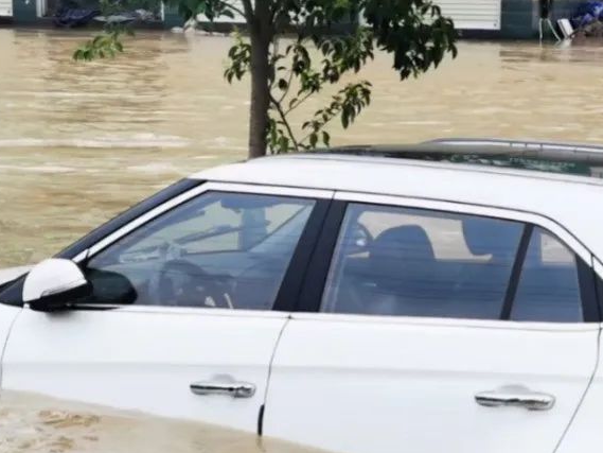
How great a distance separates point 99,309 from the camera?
5.97 m

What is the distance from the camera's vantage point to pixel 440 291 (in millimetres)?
5285

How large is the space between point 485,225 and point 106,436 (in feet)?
5.64

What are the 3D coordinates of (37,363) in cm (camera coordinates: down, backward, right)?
(49, -609, -95)

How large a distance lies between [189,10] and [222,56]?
907 inches

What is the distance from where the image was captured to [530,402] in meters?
4.92

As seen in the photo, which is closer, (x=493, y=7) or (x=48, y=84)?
(x=48, y=84)

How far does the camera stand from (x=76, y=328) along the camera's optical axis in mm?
6028

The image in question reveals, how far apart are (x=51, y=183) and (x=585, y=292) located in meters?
10.9

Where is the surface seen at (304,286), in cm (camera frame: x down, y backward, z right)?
(20, -554, 1)

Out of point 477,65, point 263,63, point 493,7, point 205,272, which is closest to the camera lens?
point 205,272

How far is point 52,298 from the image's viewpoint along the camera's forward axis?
5951mm

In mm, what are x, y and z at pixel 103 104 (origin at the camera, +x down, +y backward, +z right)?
(-1602, -22391, -2607)

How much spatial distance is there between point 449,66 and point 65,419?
930 inches

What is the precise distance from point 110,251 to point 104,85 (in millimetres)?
19510

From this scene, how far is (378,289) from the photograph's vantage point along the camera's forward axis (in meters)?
5.42

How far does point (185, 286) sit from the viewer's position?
5861mm

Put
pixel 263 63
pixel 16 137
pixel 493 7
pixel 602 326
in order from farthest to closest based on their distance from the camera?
pixel 493 7, pixel 16 137, pixel 263 63, pixel 602 326

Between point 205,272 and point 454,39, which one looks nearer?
point 205,272

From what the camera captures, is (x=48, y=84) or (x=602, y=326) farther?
(x=48, y=84)

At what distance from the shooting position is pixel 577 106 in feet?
74.6

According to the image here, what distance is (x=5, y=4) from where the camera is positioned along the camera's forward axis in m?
43.4

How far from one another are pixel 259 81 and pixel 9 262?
2.82 metres
